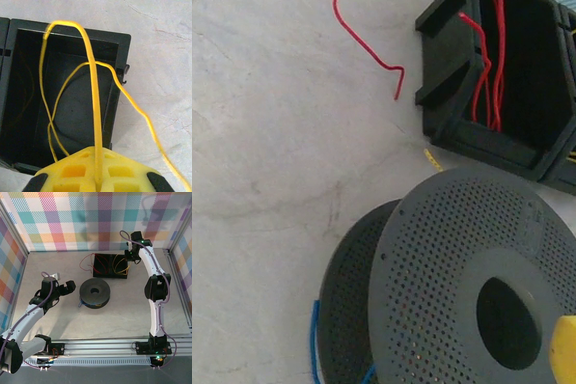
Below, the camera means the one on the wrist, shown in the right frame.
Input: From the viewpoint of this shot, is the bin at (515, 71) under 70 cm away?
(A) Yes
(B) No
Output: A
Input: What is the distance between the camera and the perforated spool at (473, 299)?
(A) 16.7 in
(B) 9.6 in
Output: B
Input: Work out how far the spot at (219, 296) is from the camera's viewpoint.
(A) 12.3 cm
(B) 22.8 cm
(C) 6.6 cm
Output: B
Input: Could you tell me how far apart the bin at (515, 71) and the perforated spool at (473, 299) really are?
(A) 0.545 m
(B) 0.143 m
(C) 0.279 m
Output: C
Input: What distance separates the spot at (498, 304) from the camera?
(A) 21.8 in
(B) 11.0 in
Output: B
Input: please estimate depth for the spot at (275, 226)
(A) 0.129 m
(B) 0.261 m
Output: B
